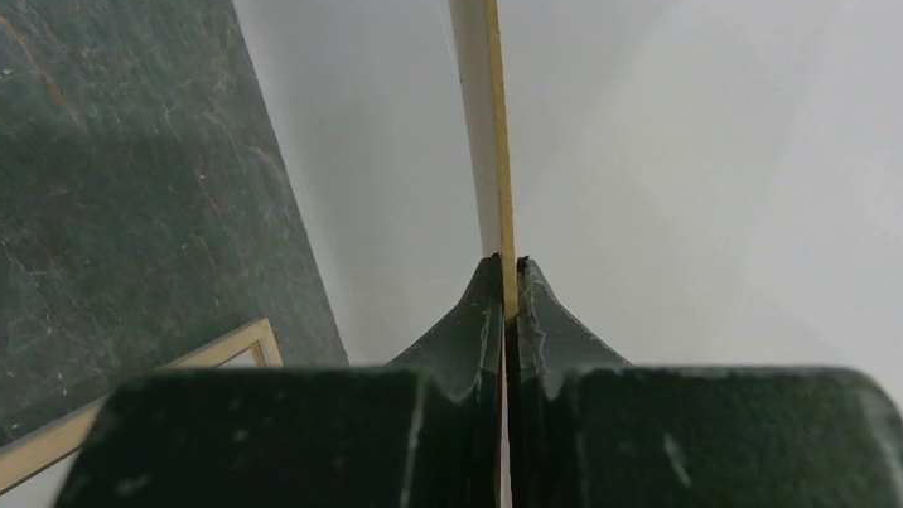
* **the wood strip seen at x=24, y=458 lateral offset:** 27.9 cm left
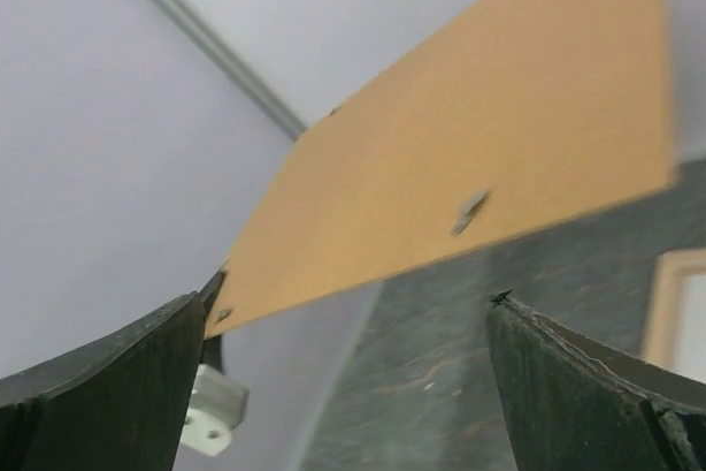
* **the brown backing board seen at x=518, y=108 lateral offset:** 8.4 cm right
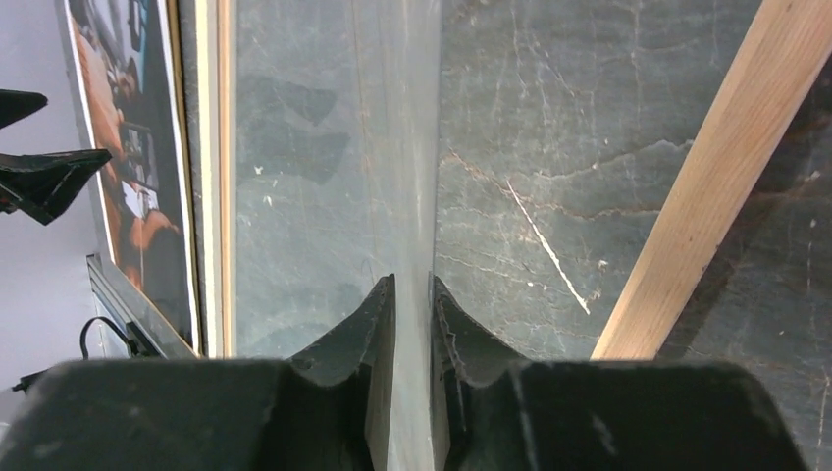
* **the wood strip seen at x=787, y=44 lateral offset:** 10.8 cm right
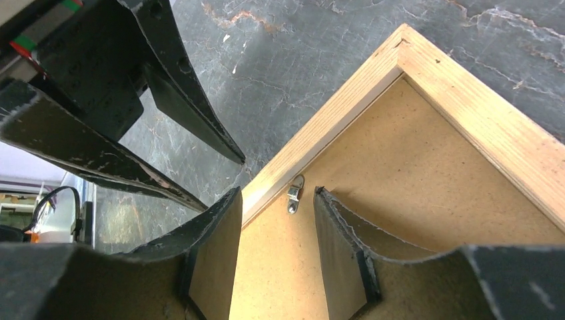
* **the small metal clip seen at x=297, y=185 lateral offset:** 1.1 cm right
